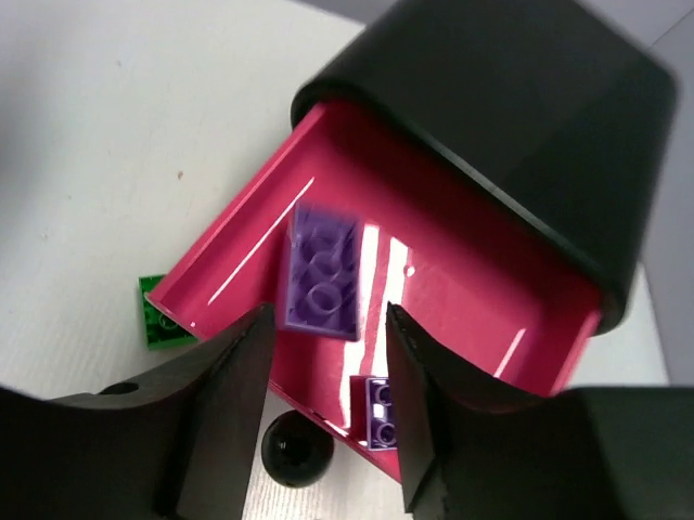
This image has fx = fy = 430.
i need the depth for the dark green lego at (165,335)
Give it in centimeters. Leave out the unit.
27.5
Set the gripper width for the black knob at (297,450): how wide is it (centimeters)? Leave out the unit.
3.0
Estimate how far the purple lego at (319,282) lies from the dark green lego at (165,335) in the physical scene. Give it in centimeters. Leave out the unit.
15.4
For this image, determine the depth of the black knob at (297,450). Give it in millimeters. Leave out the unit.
178
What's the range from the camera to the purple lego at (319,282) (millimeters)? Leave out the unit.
172
